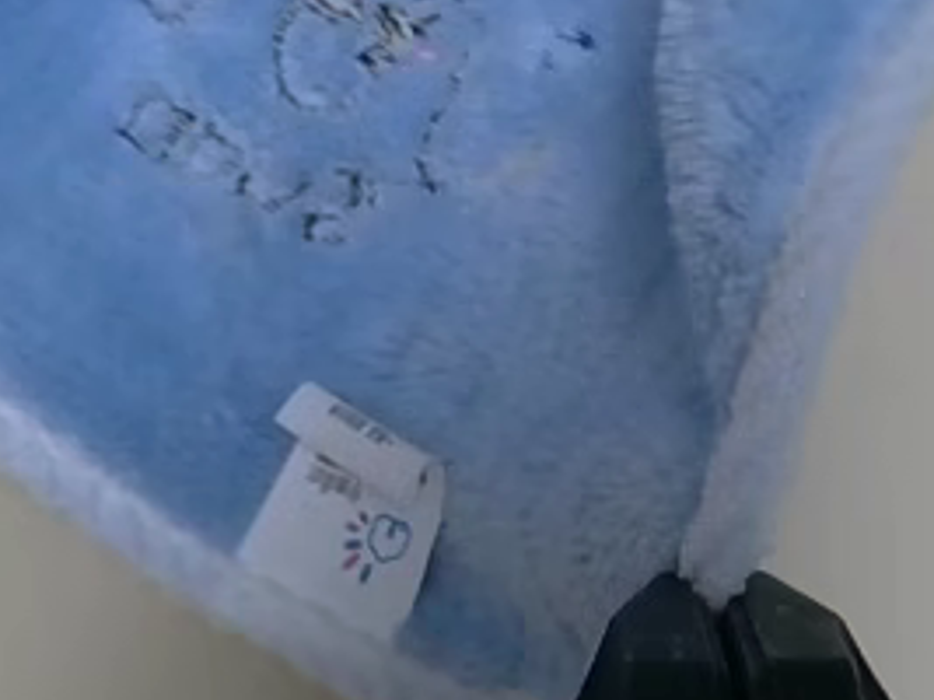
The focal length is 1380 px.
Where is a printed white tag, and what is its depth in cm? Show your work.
Location: (351, 516)
Edge pixels: (297, 597), (387, 435)
Apparent span = √((387 - 297)² + (597 - 435)²) = 185 px
Physical span ≈ 2.0 cm
Depth = focal length × physical span / apparent span = 1380 × 2.0 / 185 = 14.9 cm
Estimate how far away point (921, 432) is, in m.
0.178
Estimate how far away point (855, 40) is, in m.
0.148
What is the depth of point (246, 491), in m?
0.152
